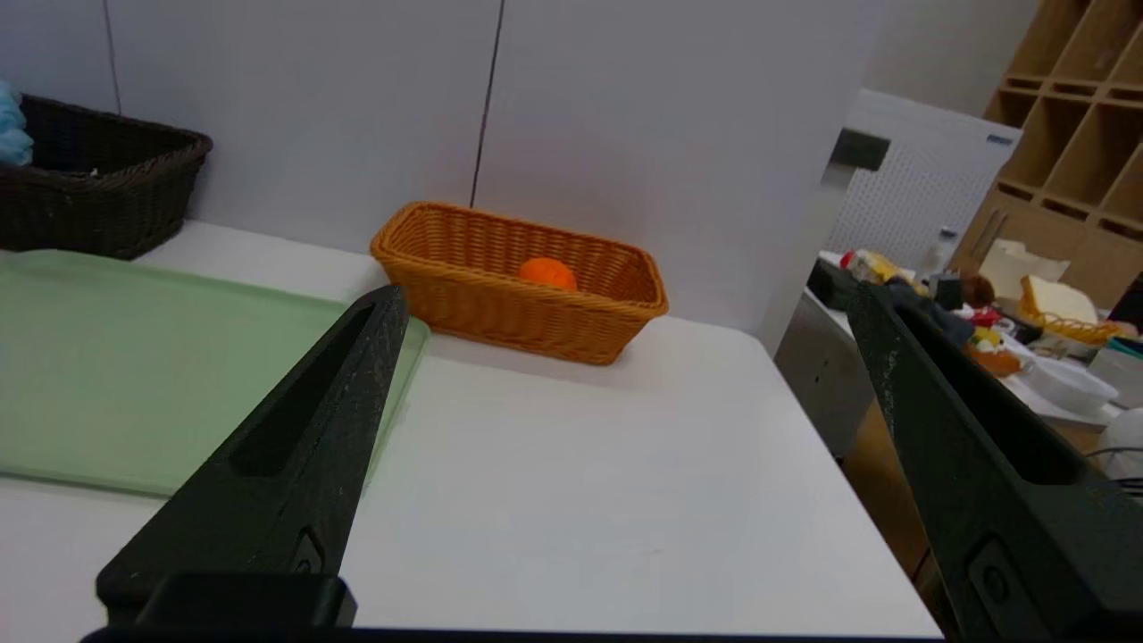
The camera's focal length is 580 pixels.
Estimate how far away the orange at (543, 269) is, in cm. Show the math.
Real size ≈ 5.5 cm
Edges: (522, 265), (574, 277)
Size in pixels = sqrt((574 - 522)^2 + (277 - 265)^2) = 53 px
Distance from the camera = focal length * real size / size in pixels = 580 * 5.5 / 53 = 60.2 cm
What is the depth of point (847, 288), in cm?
92.9
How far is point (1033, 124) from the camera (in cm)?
253.7
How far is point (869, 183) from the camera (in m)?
1.568
